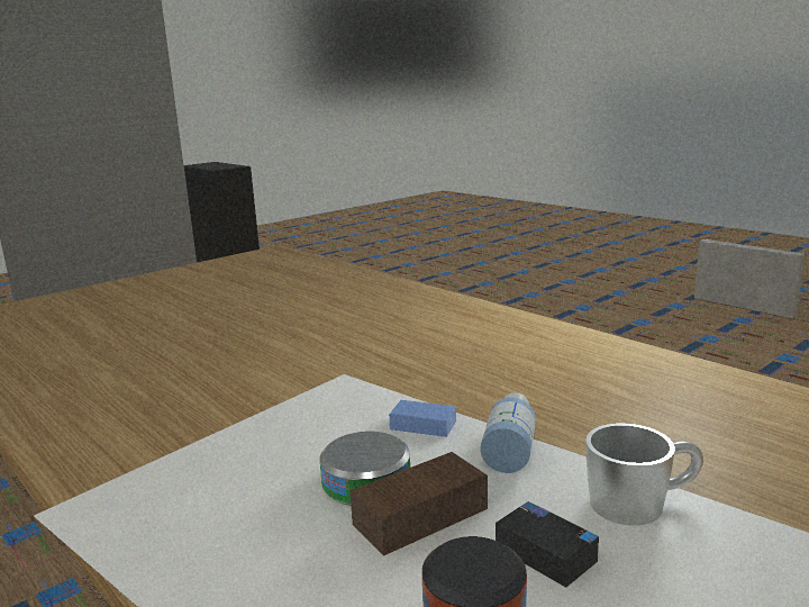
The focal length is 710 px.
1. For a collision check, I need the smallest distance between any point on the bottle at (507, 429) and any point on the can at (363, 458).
0.069 meters
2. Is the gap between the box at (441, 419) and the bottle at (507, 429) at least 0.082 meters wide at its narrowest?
no
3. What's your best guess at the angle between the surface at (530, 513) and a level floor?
0 degrees
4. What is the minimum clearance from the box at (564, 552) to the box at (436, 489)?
0.040 meters
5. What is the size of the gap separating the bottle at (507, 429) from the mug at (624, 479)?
0.059 meters
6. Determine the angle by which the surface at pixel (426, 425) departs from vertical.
0 degrees
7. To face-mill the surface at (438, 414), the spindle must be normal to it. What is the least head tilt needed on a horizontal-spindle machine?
89 degrees
